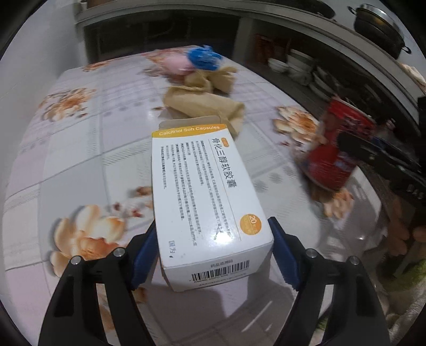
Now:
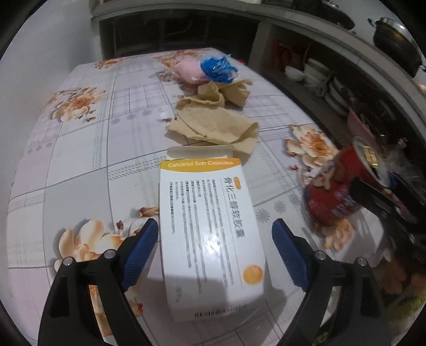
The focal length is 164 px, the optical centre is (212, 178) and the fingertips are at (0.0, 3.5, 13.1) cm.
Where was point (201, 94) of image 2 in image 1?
[189, 82]
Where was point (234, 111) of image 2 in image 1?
[221, 96]
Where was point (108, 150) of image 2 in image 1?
[102, 139]
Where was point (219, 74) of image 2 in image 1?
[205, 61]
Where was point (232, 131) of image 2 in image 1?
[220, 112]
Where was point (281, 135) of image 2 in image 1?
[269, 115]
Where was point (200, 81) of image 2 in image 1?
[187, 71]
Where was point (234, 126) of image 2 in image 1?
[222, 108]
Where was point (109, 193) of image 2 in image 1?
[104, 178]
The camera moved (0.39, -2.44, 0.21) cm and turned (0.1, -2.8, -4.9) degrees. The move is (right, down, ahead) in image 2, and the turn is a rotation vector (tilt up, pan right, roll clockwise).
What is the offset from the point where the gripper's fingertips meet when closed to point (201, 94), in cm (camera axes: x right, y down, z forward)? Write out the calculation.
Match in image 1: (189, 82)
Lens distortion: too large to triangulate
Estimated depth: about 21.5 cm
Right of the camera: about -1.5 cm
Down from the camera: about -12.3 cm
From the fingertips = (right, down, depth) - fingertips = (-1.5, -12.3, 21.5) - (0.0, 3.5, 13.1) = (-1.5, -15.8, 8.4) cm
If I closed now, would that point be between the fingertips? no
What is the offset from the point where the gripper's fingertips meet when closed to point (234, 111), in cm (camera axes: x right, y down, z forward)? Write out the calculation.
Match in image 1: (221, 96)
Lens distortion: too large to triangulate
Estimated depth: about 24.6 cm
Right of the camera: about 3.6 cm
Down from the camera: about -10.8 cm
From the fingertips = (right, down, depth) - fingertips = (3.6, -10.8, 24.6) - (0.0, 3.5, 13.1) = (3.6, -14.3, 11.5) cm
If I closed now, would that point be between the fingertips? no
